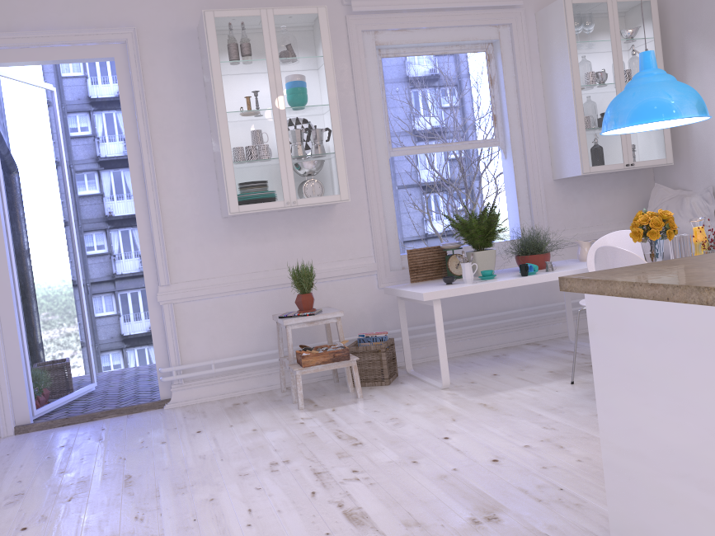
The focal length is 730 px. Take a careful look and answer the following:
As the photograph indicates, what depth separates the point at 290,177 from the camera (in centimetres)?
479

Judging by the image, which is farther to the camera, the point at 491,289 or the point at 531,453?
the point at 491,289

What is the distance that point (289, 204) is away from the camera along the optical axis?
189 inches

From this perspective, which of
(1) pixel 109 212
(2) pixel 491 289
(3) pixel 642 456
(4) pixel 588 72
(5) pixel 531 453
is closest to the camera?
(3) pixel 642 456

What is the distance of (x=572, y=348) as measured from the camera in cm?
530

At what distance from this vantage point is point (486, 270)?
481cm

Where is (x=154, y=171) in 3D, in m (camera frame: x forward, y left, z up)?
(4.87, 1.36, 0.64)

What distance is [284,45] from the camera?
476 cm

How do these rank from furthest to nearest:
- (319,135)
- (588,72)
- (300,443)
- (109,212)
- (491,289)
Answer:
(109,212), (588,72), (319,135), (491,289), (300,443)

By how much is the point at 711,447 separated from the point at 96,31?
4.41 metres

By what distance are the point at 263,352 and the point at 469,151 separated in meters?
5.06

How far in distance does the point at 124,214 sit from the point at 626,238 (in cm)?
554

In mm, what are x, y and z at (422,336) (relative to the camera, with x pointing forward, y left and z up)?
(5439, -483, -510)

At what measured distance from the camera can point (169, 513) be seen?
9.86 feet

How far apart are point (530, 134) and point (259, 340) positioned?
2634mm

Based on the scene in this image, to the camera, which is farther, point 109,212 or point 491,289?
point 109,212

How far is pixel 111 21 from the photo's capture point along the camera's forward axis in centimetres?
482

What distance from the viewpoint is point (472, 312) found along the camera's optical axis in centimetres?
562

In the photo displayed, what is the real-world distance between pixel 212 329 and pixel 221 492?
2007 millimetres

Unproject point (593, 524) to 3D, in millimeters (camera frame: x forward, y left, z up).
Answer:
(2450, -783, -850)

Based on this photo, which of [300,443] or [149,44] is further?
[149,44]

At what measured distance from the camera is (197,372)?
4.97 m

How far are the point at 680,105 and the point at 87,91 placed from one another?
629cm
